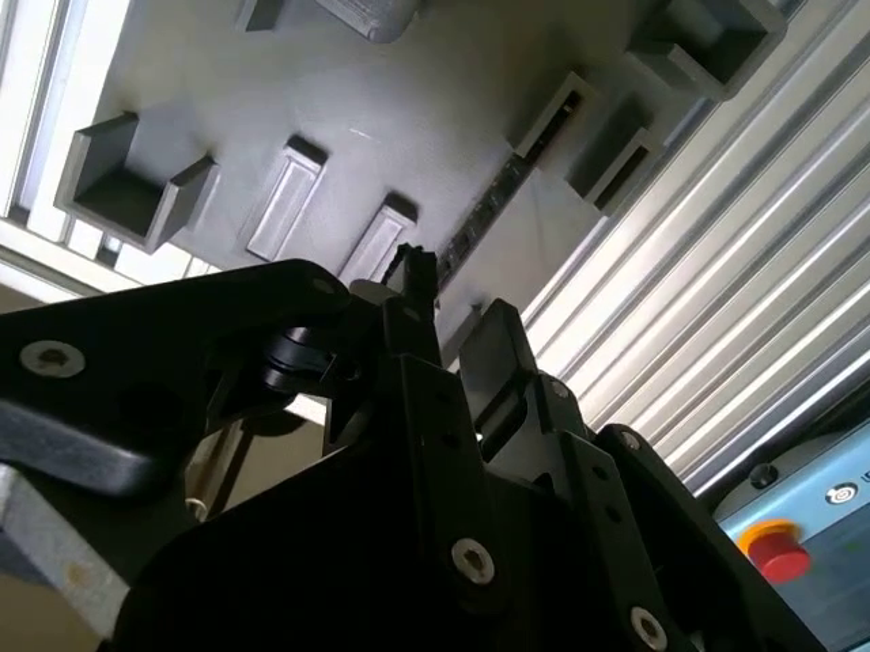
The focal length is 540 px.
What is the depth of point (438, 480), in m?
0.072
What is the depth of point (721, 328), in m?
0.291
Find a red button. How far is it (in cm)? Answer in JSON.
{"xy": [778, 549], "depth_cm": 30.1}
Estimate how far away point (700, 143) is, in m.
0.240
